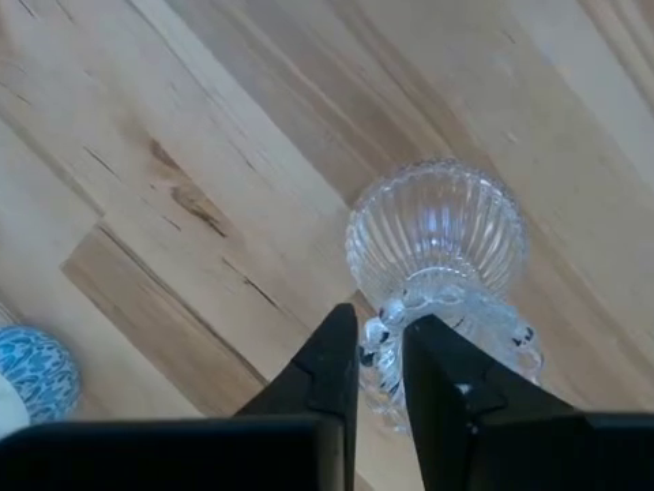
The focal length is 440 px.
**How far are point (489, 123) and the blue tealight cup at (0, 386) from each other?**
~23.9 cm.

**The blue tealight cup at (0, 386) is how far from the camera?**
~20.5 cm.

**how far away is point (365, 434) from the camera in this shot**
~20.8 cm.

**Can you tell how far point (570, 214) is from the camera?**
~16.0 cm.

